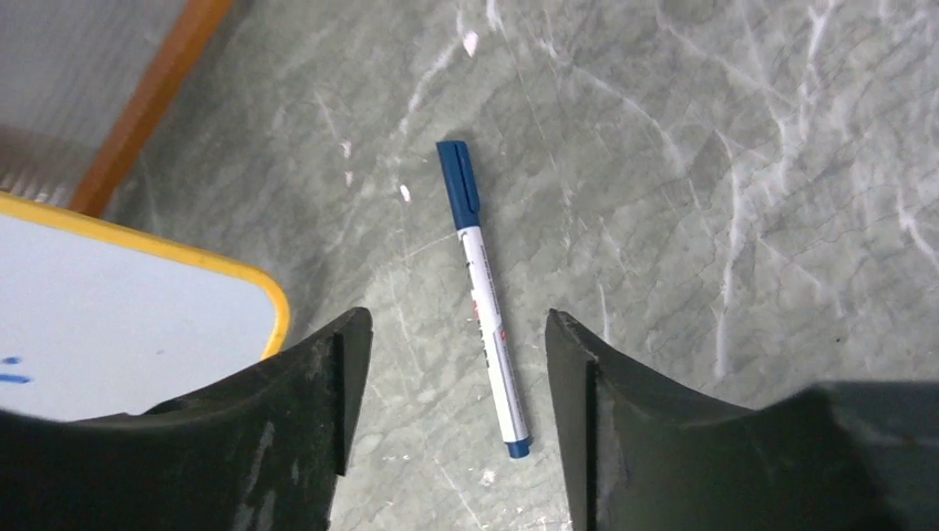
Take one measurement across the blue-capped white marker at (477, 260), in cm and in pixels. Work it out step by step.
Real size ≈ 14.0 cm
Edge pixels: (451, 141), (522, 457)
Size in pixels = √((522 − 451)² + (457 − 141)²) = 324 px
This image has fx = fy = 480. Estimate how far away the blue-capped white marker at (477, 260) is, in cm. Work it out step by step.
Distance from the camera = focal length × real size ÷ size in pixels = 480 × 14.0 ÷ 324 = 20.7 cm
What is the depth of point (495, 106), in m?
0.216
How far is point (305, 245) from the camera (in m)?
0.243
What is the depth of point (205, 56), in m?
0.264
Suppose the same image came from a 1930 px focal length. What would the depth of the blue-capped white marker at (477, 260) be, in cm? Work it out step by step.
Distance from the camera = focal length × real size ÷ size in pixels = 1930 × 14.0 ÷ 324 = 83.4 cm
